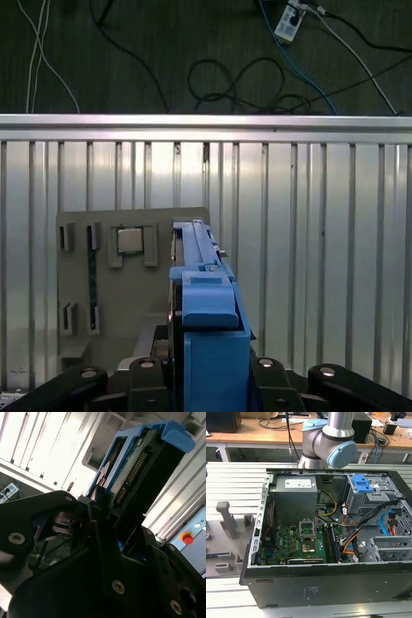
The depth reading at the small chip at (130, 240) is 44.3 centimeters.
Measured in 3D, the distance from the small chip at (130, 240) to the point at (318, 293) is 26.9 centimeters.
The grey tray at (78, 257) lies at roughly 44.7 centimeters from the camera.
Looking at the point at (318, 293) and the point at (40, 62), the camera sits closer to the point at (318, 293).
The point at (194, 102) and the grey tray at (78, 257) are 98.4 centimeters apart.
